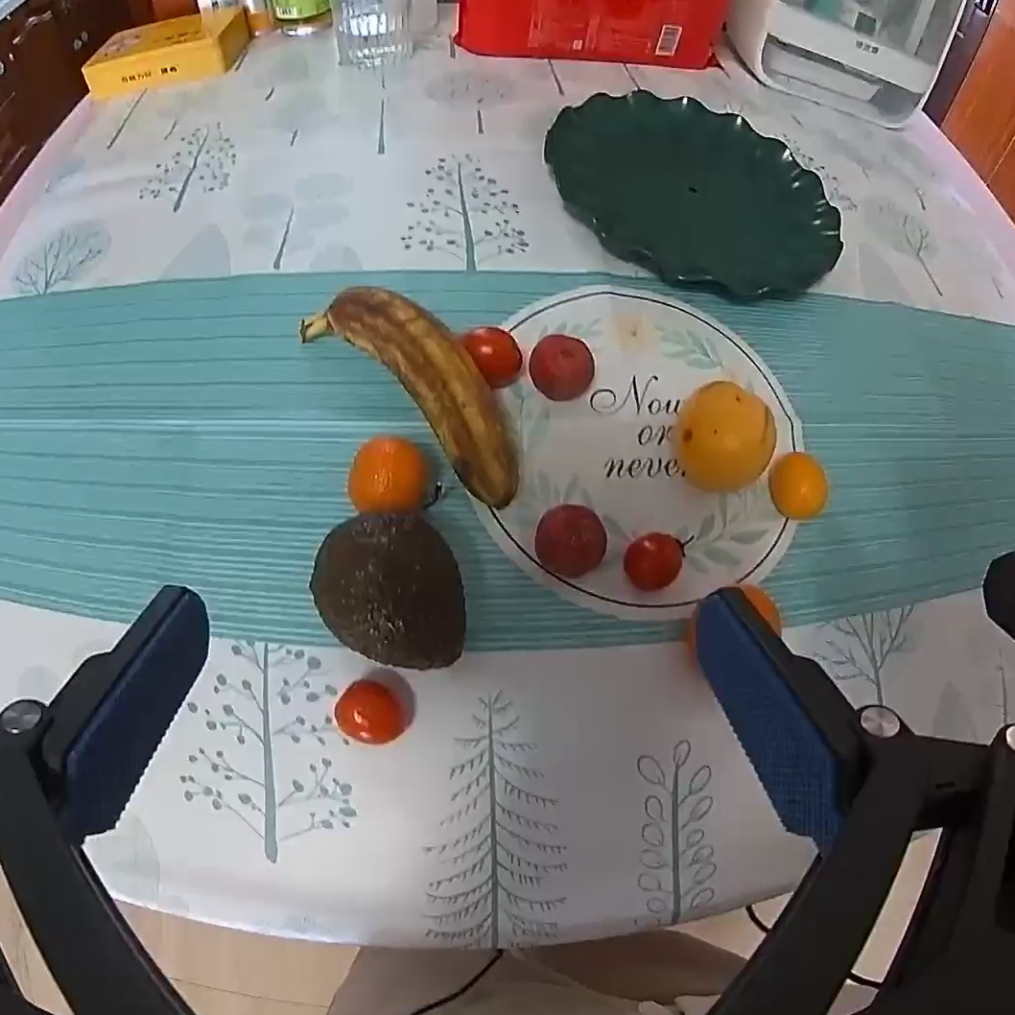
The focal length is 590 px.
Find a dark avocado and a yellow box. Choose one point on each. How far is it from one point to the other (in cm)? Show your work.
Dark avocado: pixel (387, 583), depth ≈ 21.3 cm
Yellow box: pixel (195, 47), depth ≈ 49.0 cm
Gap across the image ≈ 52.0 cm
Depth gap = 49.0 − 21.3 = 27.7 cm
Total distance = √(gap across the image² + depth gap²) = √(52.0² + 27.7²) = 58.9 cm
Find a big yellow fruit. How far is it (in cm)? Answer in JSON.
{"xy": [727, 436], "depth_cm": 25.5}
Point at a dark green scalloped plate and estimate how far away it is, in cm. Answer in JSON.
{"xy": [679, 190], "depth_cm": 40.1}
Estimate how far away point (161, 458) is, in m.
0.302
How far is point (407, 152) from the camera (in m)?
0.431
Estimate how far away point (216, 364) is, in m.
0.332
